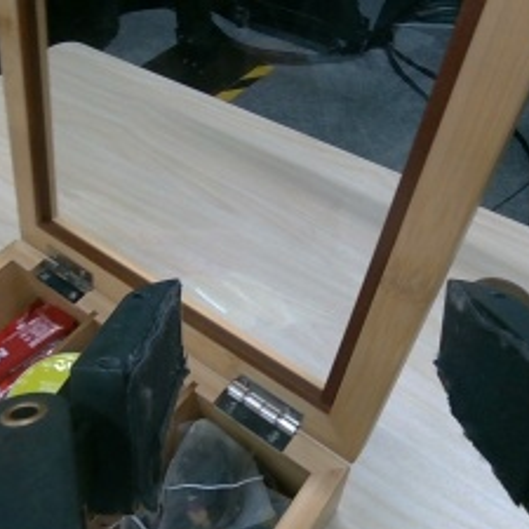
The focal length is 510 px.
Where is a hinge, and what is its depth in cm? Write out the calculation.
Pixel: (245, 400)
Endpoints: (227, 389), (293, 434)
Size in pixels = √((293 − 227)² + (434 − 389)²) = 80 px
Physical size ≈ 3.7 cm
Depth = focal length × physical size ÷ size in pixels = 510 × 3.7 ÷ 80 = 23.6 cm
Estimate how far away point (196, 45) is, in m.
0.192
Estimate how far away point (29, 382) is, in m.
0.241
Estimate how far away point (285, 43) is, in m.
0.173
